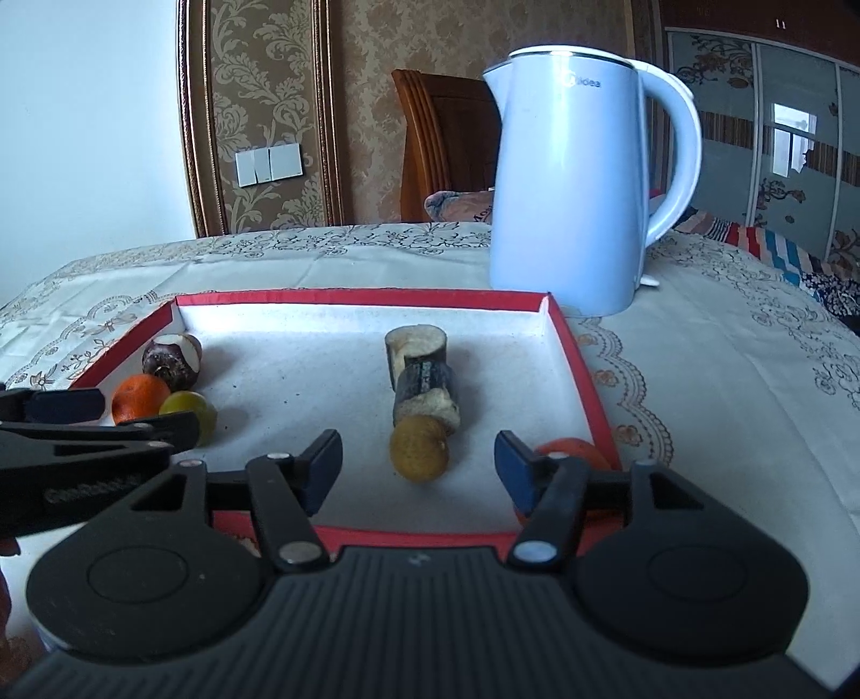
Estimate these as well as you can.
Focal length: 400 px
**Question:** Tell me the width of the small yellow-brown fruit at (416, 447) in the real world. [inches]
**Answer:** About 1.0 in, judging by the image.

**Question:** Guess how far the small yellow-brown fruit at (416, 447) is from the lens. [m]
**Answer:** Close to 0.171 m.

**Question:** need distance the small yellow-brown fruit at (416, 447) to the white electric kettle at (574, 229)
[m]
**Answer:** 0.234 m or so.

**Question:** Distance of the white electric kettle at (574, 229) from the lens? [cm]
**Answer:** Estimated at 30.6 cm.

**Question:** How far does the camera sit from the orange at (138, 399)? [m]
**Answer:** Roughly 0.194 m from the viewpoint.

